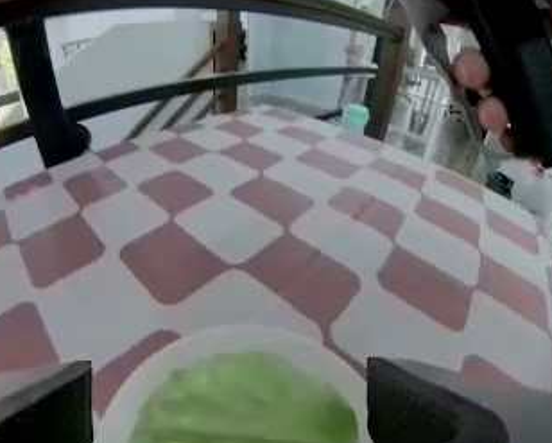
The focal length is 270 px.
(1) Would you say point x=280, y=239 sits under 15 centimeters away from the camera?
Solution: no
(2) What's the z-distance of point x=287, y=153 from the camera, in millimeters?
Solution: 401 millimeters
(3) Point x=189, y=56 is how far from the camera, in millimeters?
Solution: 1849 millimeters
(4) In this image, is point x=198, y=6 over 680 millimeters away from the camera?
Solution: no
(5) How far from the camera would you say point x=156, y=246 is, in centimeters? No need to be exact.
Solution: 22 centimeters
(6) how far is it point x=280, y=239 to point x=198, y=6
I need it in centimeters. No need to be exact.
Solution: 51 centimeters
